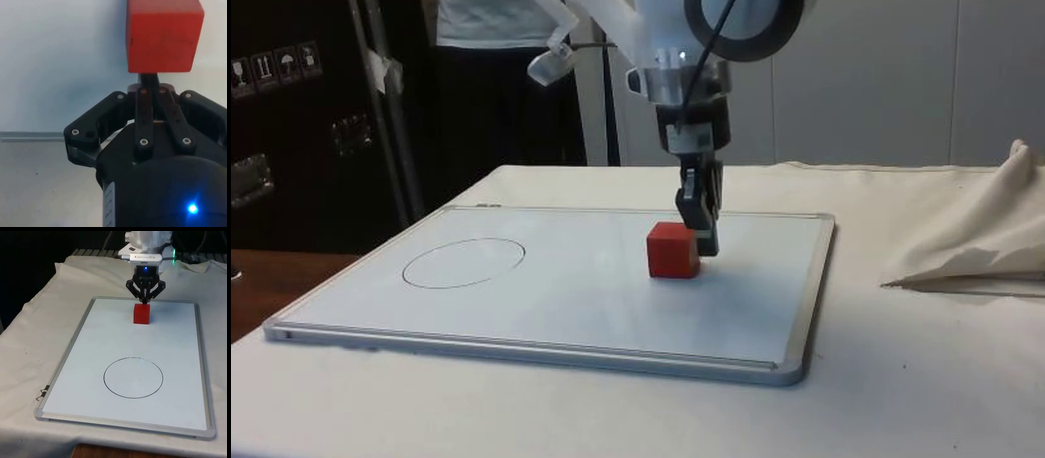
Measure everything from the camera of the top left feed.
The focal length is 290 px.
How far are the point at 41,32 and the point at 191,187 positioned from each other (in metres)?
0.204

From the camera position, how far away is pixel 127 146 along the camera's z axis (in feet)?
0.485

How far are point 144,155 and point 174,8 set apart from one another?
0.353 feet

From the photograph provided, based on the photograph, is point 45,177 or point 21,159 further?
point 45,177

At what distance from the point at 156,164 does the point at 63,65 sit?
19.0 centimetres

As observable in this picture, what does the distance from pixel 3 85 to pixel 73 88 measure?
0.073 metres

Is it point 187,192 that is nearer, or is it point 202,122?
point 187,192

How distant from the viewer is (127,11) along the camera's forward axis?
0.224 meters

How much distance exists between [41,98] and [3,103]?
4.3 centimetres

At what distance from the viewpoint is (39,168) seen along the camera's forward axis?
0.415 m

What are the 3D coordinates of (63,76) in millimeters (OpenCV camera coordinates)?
(-51, -38, 294)

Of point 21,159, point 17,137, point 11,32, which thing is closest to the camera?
point 11,32

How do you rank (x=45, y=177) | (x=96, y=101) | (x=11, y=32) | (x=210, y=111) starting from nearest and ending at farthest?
(x=210, y=111) → (x=11, y=32) → (x=96, y=101) → (x=45, y=177)

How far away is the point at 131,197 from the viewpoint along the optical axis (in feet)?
0.369

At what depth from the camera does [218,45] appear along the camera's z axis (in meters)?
0.272

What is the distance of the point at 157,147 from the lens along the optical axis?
142 millimetres

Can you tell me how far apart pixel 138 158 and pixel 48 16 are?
0.168 meters

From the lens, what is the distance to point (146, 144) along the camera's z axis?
138 mm

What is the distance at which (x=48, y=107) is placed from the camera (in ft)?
1.059

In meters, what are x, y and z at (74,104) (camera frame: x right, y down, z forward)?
(-0.043, -0.010, 0.321)

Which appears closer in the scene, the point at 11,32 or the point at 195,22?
the point at 195,22

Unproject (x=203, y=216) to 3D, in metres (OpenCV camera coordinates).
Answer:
(0.031, 0.036, 0.101)
